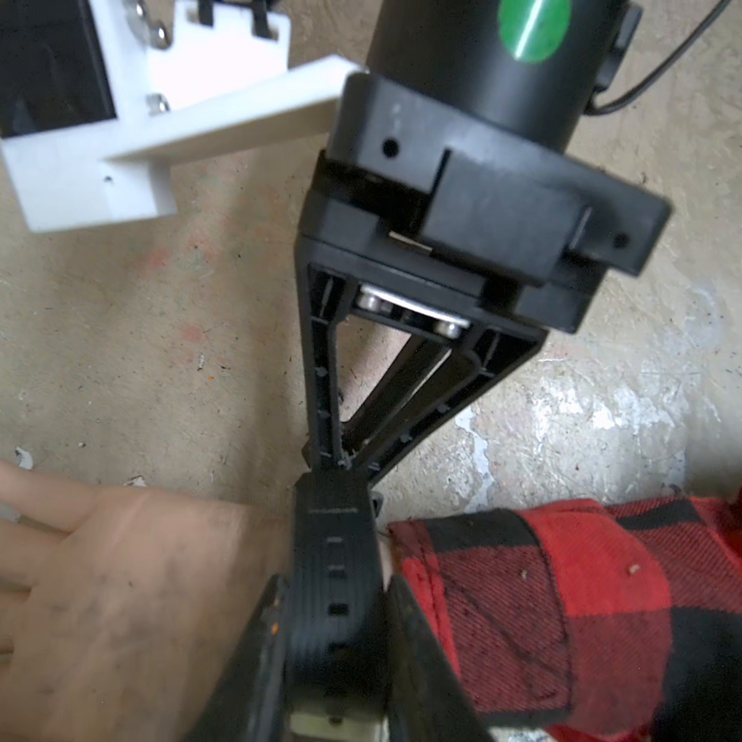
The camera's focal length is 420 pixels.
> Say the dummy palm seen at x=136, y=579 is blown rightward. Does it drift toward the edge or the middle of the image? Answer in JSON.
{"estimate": "the middle"}
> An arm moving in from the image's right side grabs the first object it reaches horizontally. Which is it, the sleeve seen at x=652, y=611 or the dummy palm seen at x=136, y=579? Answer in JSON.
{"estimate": "the sleeve"}
